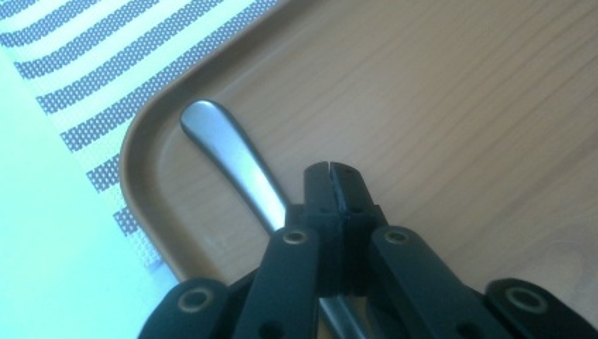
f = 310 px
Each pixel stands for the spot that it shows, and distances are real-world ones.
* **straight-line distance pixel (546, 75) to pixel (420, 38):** 5.3 centimeters
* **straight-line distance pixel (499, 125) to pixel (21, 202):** 19.5 centimeters
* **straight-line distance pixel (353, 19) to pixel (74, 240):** 14.8 centimeters
